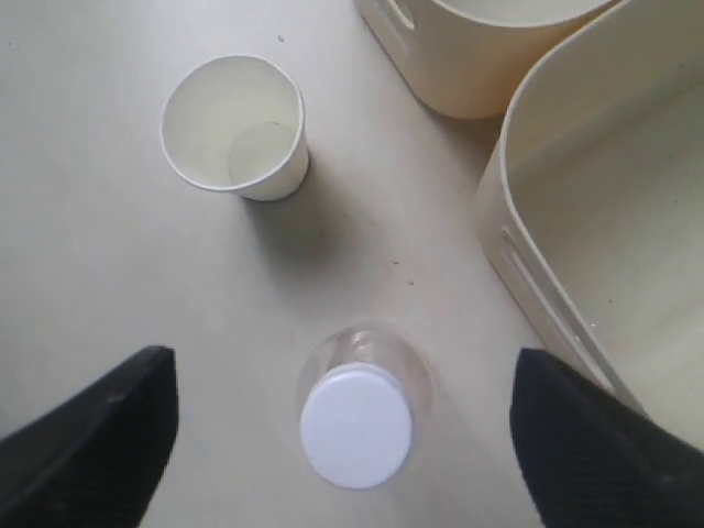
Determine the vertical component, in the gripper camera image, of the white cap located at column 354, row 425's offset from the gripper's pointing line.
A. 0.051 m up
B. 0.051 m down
B.
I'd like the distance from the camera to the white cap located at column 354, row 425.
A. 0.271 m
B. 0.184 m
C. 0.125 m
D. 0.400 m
B.
